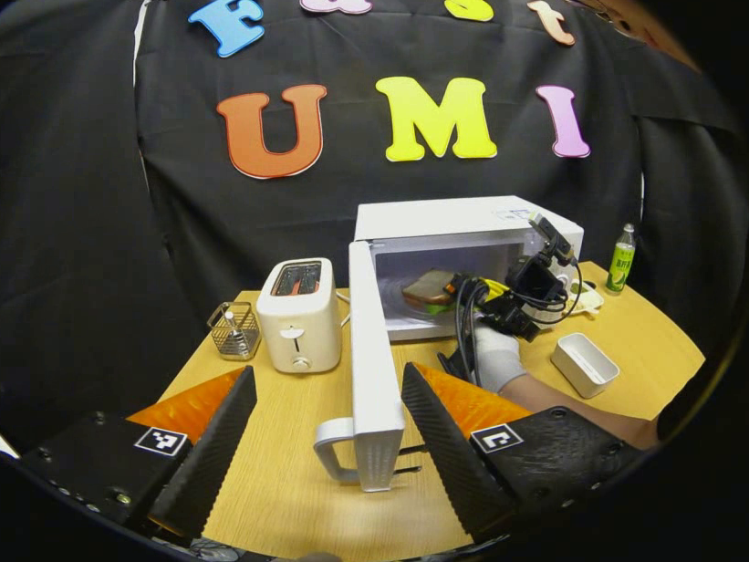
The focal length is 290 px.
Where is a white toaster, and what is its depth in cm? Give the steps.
Position in the image: (297, 314)
Edges: (259, 322), (338, 311)
Size in the image = √((338 − 259)² + (322 − 311)²) = 80 px
Physical size ≈ 12.2 cm
Distance = focal length × physical size ÷ size in the image = 290 × 12.2 ÷ 80 = 44.2 cm
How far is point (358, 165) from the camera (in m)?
0.76
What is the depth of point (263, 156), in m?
0.73
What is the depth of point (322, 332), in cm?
43.0
